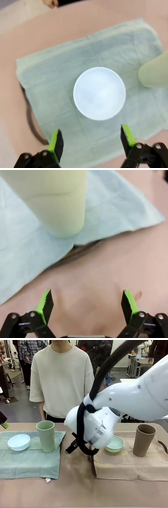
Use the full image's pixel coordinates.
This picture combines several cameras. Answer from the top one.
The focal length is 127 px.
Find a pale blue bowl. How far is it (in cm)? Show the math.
Pixel: (99, 93)
Edges: (99, 67), (99, 120)
Apparent size = 120 - 67 = 53 px
Actual size ≈ 12.2 cm
Depth = focal length · actual size / apparent size = 127 · 12.2 / 53 = 29.2 cm
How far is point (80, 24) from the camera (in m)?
0.338
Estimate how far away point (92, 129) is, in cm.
32.3
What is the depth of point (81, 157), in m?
0.306
